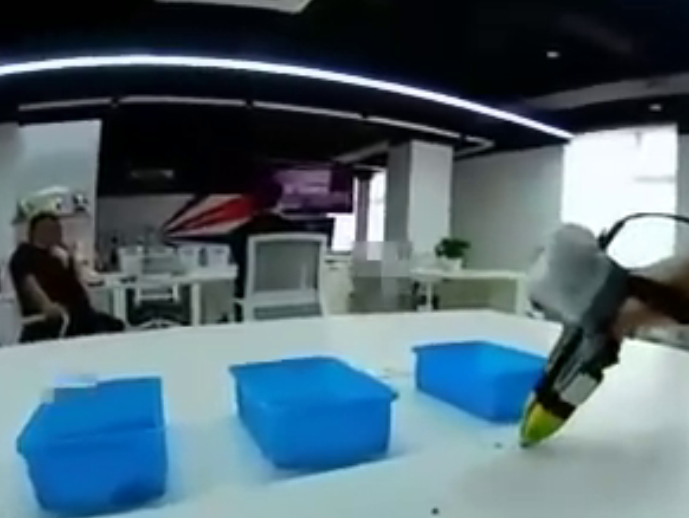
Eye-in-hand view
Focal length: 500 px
### Say the depth of the spot at pixel (507, 500). Give it in cm. Use a full sentence.
The camera sees the spot at pixel (507, 500) at a depth of 31.2 centimeters.

### Between the spot at pixel (507, 500) and the spot at pixel (465, 490), how far is it (cm)? Use a full sentence.
The distance separating the spot at pixel (465, 490) and the spot at pixel (507, 500) is roughly 3.4 centimeters.

### The spot at pixel (351, 131) vs the spot at pixel (465, 490): is the first one farther from the camera? Yes or no?
yes

### Pick the nearer of the spot at pixel (164, 339) and the spot at pixel (448, 391). Use a full sentence.
Between the spot at pixel (164, 339) and the spot at pixel (448, 391), the lens is nearest to the spot at pixel (448, 391).

### From the camera's viewpoint, is the spot at pixel (166, 476) closer in than the spot at pixel (583, 93)? Yes or no?
yes

